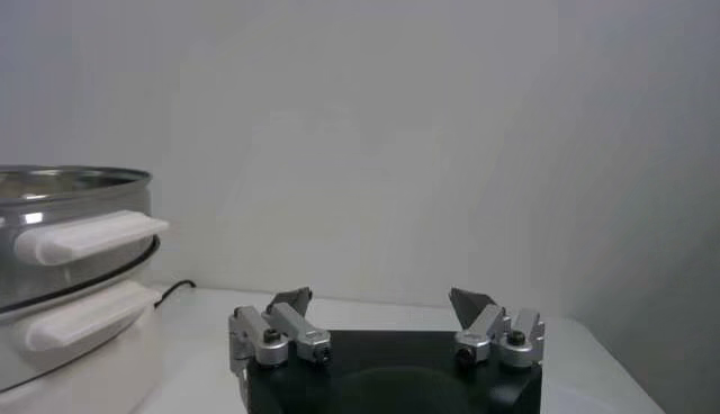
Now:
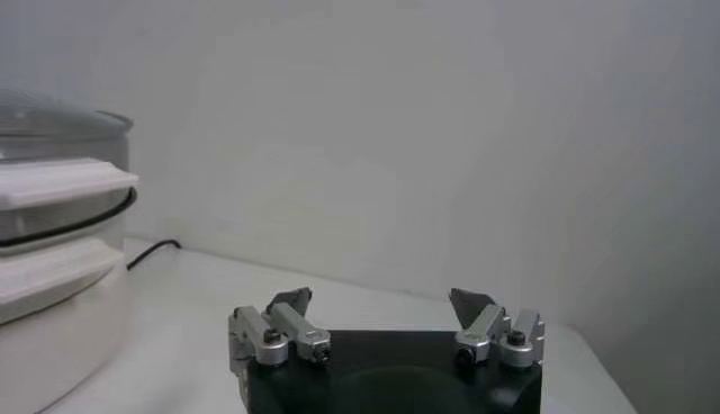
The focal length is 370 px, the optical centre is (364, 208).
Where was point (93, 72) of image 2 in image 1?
[104, 131]
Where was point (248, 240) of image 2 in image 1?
[260, 271]
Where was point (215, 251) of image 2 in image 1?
[230, 285]
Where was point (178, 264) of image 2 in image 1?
[196, 301]
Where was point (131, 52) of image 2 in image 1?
[137, 110]
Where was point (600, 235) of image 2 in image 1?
[588, 230]
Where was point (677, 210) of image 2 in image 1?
[655, 199]
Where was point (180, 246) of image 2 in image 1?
[195, 285]
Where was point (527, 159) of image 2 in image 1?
[510, 167]
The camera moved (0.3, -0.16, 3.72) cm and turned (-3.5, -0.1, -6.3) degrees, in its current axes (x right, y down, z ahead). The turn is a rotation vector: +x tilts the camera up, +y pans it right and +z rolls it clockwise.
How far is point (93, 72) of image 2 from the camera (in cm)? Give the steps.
Same point in image 1: (104, 131)
Lens distortion: small
Without the rotation = (104, 131) rotated by (3.5, 0.1, 6.3) degrees = (112, 79)
Disparity in x = 112 - 93 = 19 px
Pixels from centre = 112 - 364 = -252 px
Depth = (focal length * move right - pixels from centre * move ahead) / disparity = (370 * 0.3 - (-252) * 3.72) / 19 = (111 - (-937.44)) / 19 = 1048.44 / 19 = 55.2 cm
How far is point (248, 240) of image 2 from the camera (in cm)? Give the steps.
Same point in image 1: (260, 271)
Lens distortion: small
Without the rotation = (260, 271) rotated by (3.5, 0.1, 6.3) degrees = (256, 236)
Disparity in x = 256 - 248 = 8 px, too small to triangulate
Depth by eye ≈ 58.5 cm
